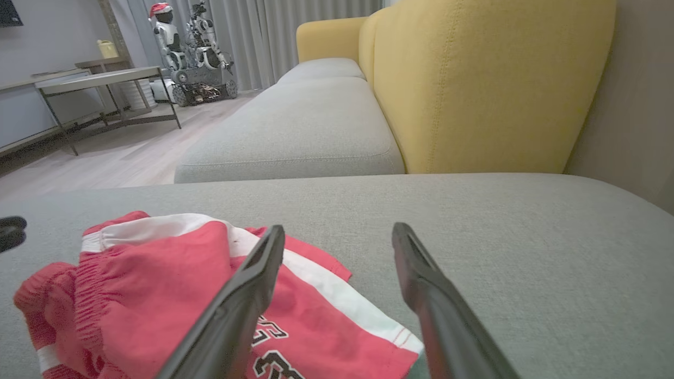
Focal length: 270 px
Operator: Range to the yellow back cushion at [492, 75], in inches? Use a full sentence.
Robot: The depth of the yellow back cushion at [492, 75] is 18.1 in.
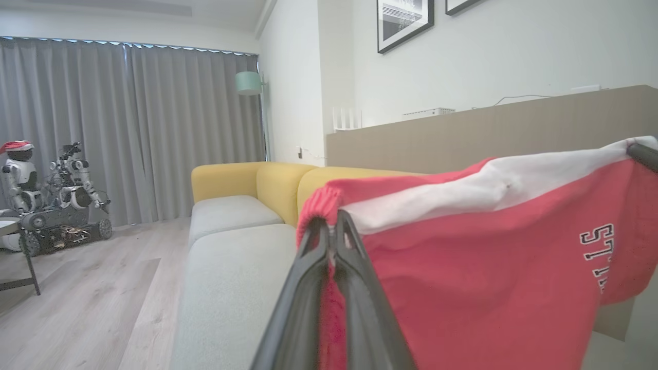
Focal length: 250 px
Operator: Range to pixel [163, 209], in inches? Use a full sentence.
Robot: The depth of pixel [163, 209] is 122.2 in.
